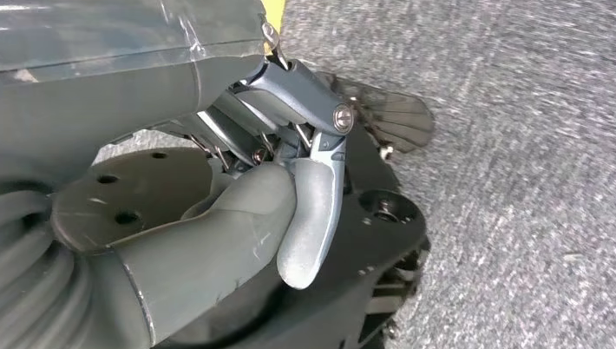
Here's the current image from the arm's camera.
**Question:** Locate the grey carpet and estimate the distance from the camera (meters).
**Answer:** (538, 145), 0.401m

